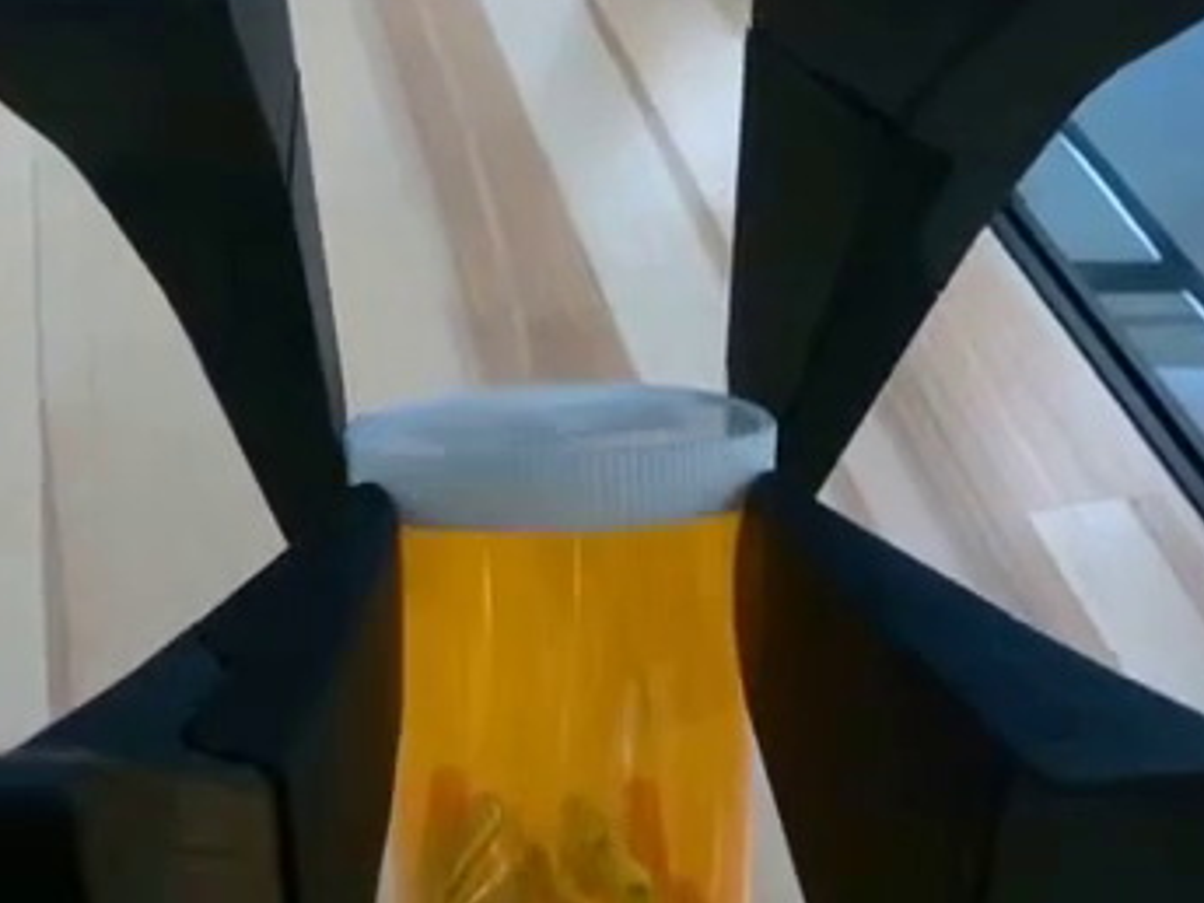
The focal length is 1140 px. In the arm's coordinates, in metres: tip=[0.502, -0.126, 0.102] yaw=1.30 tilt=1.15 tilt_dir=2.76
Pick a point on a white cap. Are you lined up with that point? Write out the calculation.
White cap: at (533, 456)
Going straight down, the gripper lands at: (560, 538)
Gap right in the image ≈ -0.005 m
Gap up in the image ≈ 0.001 m
Image right, in the arm's axes = (cos(yaw), sin(yaw)) = (cos(1.30), sin(1.30)) = (0.267, 0.964)
Image up, in the arm's axes = (-sin(yaw), cos(yaw)) = (-0.964, 0.267)
Move = gap right * image right + gap up * image up = -0.005 * (0.267, 0.964) + 0.001 * (-0.964, 0.267) = (-0.002, -0.005) m
Target = tip + move = (0.502, -0.126) + (-0.002, -0.005) = (0.500, -0.131) m
Distance to move = sqrt((-0.002)^2 + (-0.005)^2) = 0.005 m
Lined up (within 0.02 m)? 0.005 < 0.02, so yes
